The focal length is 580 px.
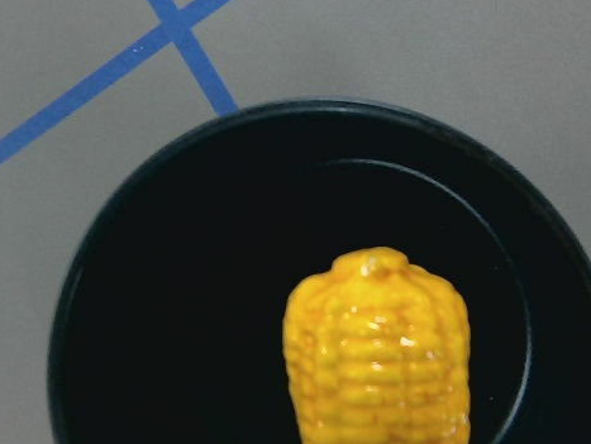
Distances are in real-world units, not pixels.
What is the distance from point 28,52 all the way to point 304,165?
14.9 centimetres

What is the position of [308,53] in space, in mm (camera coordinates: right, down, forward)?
(6, -75, 260)

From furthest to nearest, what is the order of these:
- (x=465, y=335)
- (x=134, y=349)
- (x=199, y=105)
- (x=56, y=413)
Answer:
(x=199, y=105)
(x=134, y=349)
(x=56, y=413)
(x=465, y=335)

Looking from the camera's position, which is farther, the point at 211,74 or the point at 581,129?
the point at 211,74

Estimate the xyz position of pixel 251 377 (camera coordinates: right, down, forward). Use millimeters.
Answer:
(-19, 68, 256)

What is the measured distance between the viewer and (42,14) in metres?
0.286

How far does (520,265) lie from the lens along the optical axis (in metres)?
0.235

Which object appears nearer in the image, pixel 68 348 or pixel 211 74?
pixel 68 348

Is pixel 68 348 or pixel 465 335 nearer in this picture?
pixel 465 335

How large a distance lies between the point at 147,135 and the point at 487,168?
0.167 meters

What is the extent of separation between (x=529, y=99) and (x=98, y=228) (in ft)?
0.581

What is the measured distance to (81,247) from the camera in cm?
18.9

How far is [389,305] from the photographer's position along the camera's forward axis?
0.147m

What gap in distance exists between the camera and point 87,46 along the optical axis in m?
0.282

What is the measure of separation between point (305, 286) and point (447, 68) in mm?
134

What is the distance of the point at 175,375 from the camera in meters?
0.248

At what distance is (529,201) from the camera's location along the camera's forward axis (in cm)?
16.6

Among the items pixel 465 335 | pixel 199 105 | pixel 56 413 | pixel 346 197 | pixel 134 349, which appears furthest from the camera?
pixel 199 105

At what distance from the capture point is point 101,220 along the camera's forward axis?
0.186 metres

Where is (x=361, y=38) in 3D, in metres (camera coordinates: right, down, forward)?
(0.029, -0.080, 0.255)

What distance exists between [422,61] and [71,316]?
6.73 inches

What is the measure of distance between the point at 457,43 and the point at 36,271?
0.732ft

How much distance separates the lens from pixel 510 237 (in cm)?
23.1
